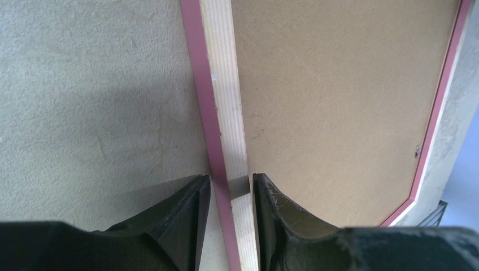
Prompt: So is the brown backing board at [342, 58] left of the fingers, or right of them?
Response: right

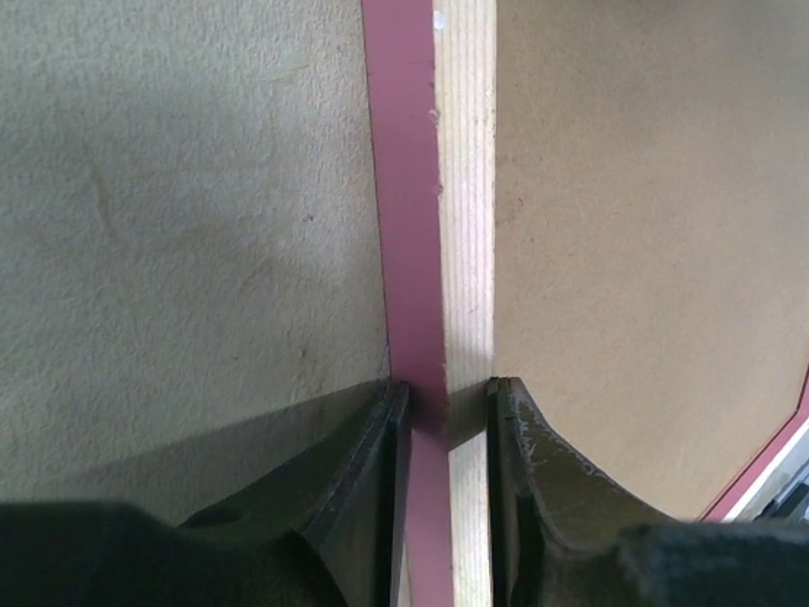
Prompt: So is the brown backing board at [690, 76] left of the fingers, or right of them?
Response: right

